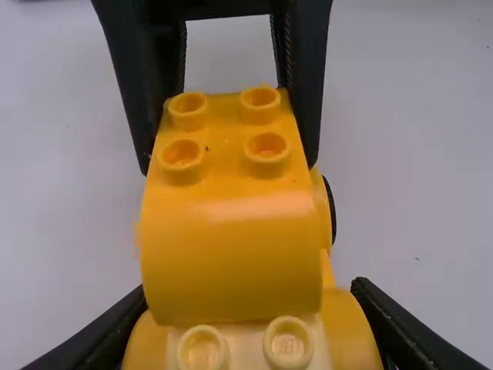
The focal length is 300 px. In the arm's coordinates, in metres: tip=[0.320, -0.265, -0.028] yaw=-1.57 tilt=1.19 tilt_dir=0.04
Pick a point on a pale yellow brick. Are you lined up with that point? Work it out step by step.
Pale yellow brick: pixel (246, 357)
Where the gripper would land, going straight down: (254, 297)
Gap right in the picture ≈ 0.002 m
Gap up in the picture ≈ -0.023 m
Picture right, in the arm's axes = (cos(yaw), sin(yaw)) = (cos(-1.57), sin(-1.57)) = (0.001, -1.000)
Picture up, in the arm's axes = (-sin(yaw), cos(yaw)) = (1.000, 0.001)
Move = gap right · picture right + gap up · picture up = 0.002 · (0.001, -1.000) + (-0.023) · (1.000, 0.001) = (-0.023, -0.002) m
Goal = tip + move = (0.320, -0.265) + (-0.023, -0.002) = (0.297, -0.267) m
Length of the move = √((-0.023)² + (-0.002)²) = 0.023 m
Lined up (within 0.02 m)? 0.023 ≥ 0.02, so no
